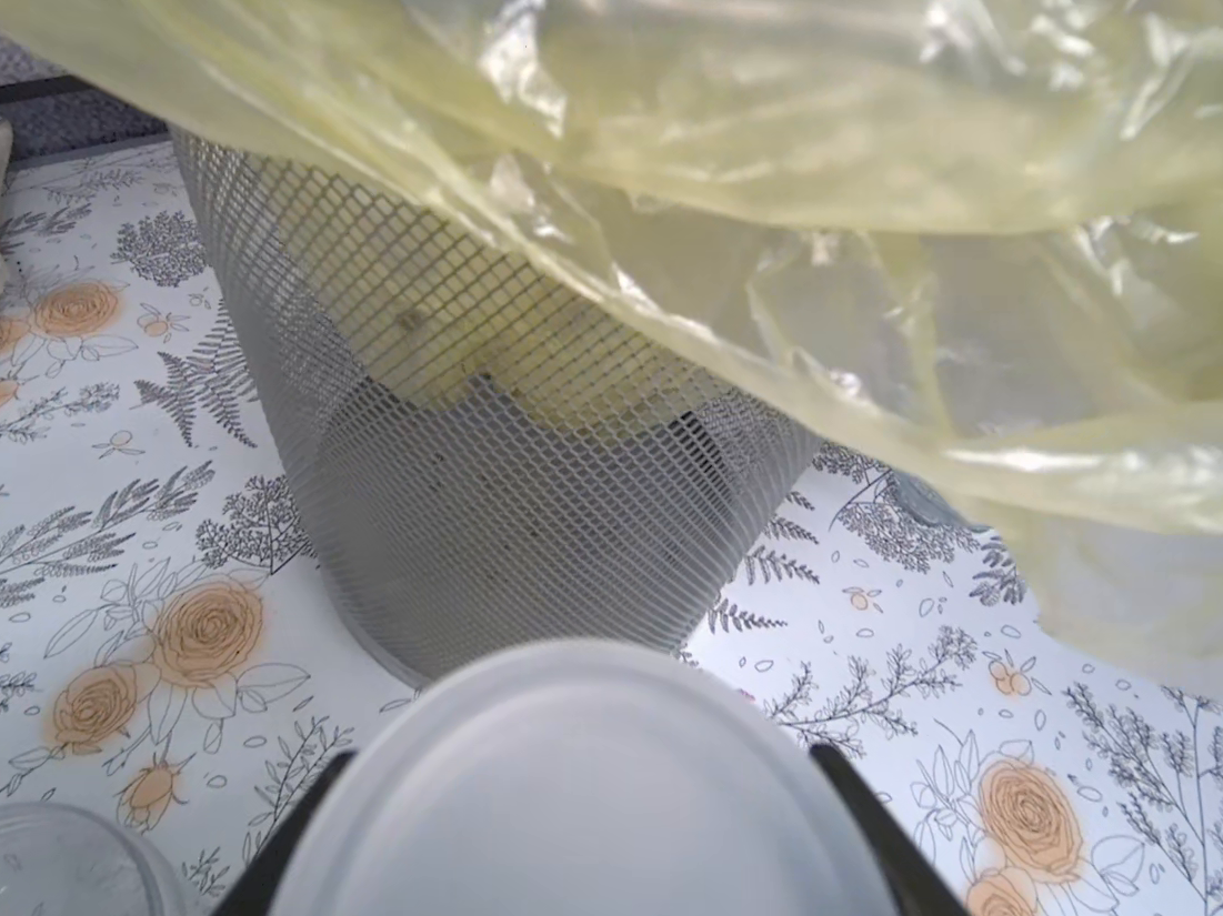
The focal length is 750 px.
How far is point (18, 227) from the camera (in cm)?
42.4
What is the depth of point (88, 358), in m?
0.371
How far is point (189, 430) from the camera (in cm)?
35.3
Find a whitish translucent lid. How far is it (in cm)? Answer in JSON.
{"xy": [581, 849], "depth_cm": 7.2}
